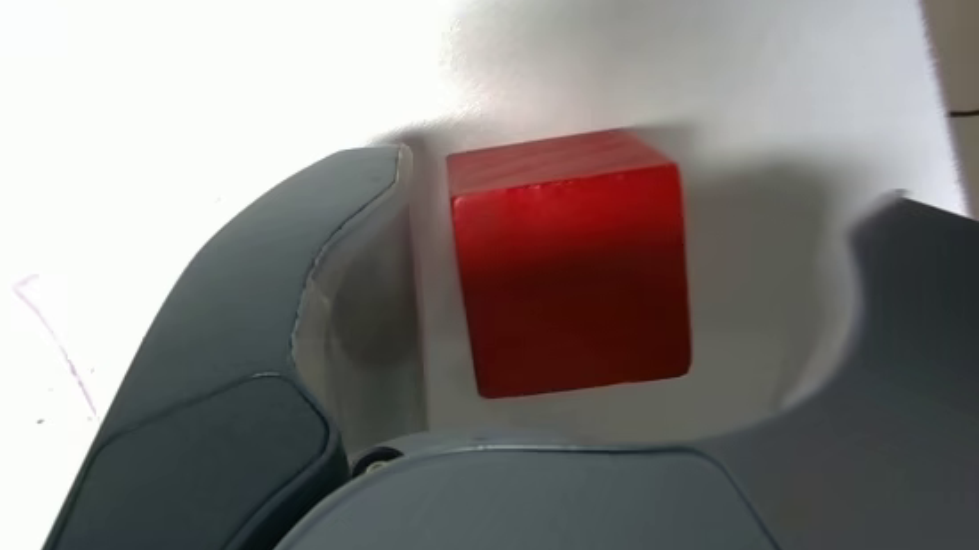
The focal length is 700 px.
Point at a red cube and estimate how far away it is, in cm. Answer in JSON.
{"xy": [565, 221], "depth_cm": 11.5}
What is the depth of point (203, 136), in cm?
15.8
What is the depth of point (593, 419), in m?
0.173
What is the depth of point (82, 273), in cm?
16.9
